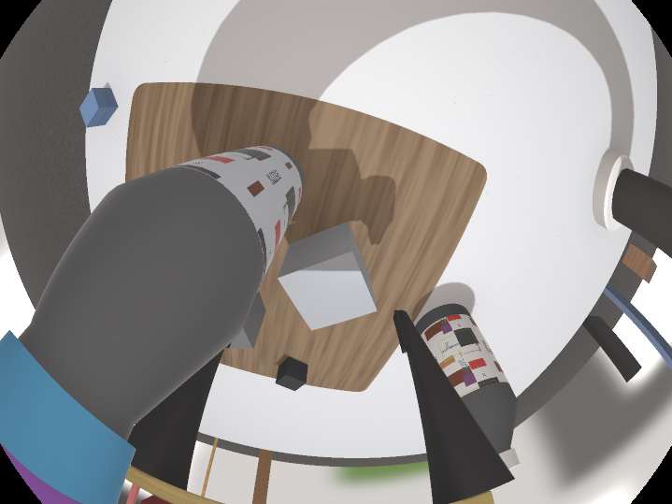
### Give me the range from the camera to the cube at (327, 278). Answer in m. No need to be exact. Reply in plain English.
I'd estimate 0.13 m.

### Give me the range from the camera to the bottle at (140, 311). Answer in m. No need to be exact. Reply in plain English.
I'd estimate 0.03 m.

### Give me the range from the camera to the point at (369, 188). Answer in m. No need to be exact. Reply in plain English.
I'd estimate 0.15 m.

